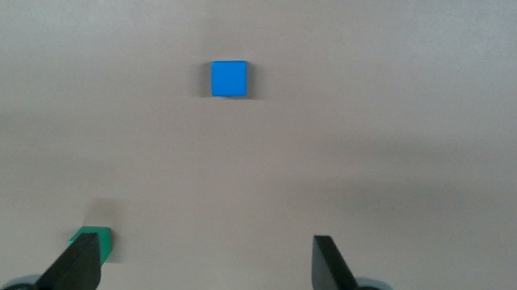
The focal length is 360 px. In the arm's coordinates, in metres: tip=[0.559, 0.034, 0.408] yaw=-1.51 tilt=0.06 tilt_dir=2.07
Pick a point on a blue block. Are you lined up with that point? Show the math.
Blue block: at (228, 74)
Going straight down, the gripper lands at: (238, 113)
Gap right in the image: about -0.013 m
Gap up in the image: about 0.064 m
Image right, in the arm's axes = (cos(yaw), sin(yaw)) = (cos(-1.51), sin(-1.51)) = (0.061, -0.998)
Image up, in the arm's axes = (-sin(yaw), cos(yaw)) = (0.998, 0.061)
Move = gap right * image right + gap up * image up = -0.013 * (0.061, -0.998) + 0.064 * (0.998, 0.061) = (0.063, 0.017) m
Goal = tip + move = (0.559, 0.034) + (0.063, 0.017) = (0.622, 0.051) m
Distance to move = sqrt(0.063^2 + 0.017^2) = 0.065 m
Lined up (within 0.02 m)? 0.065 >= 0.02, so no
